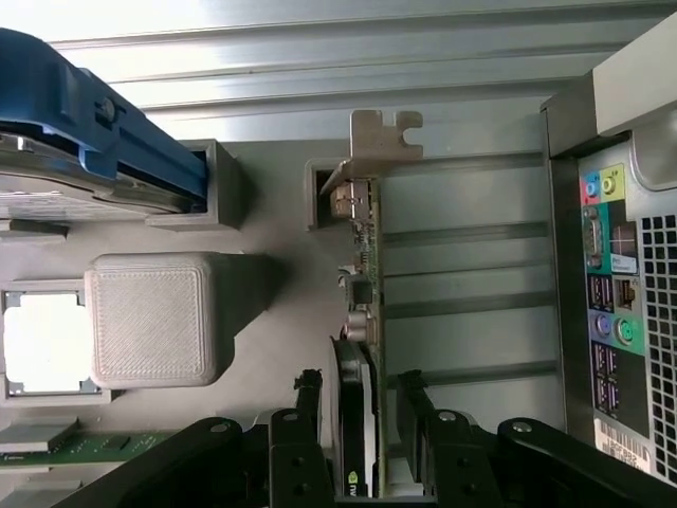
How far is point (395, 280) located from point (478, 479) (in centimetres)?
15.9

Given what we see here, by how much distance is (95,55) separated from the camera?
0.23 meters

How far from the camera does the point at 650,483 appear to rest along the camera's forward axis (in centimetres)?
7.8

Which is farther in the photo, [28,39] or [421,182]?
[421,182]

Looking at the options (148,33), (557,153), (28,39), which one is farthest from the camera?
(148,33)

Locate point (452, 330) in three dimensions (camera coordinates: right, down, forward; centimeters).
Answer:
(6.4, 4.0, 23.4)

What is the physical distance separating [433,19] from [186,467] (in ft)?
0.80

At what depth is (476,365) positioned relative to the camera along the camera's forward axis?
23.4cm

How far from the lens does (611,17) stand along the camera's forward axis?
0.23 meters

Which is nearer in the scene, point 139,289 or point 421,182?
point 139,289

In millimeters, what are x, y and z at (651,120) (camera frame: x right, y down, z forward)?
(121, -54, 159)

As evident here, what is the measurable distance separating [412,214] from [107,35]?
19.7 cm

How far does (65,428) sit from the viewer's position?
0.22 meters

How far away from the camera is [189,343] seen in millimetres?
86

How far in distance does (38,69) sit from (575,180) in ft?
0.75

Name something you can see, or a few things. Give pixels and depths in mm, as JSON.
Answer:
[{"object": "gpu", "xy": [365, 243], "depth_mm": 162}]

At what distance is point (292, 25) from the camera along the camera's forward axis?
0.755 ft

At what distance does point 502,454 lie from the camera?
0.10 metres
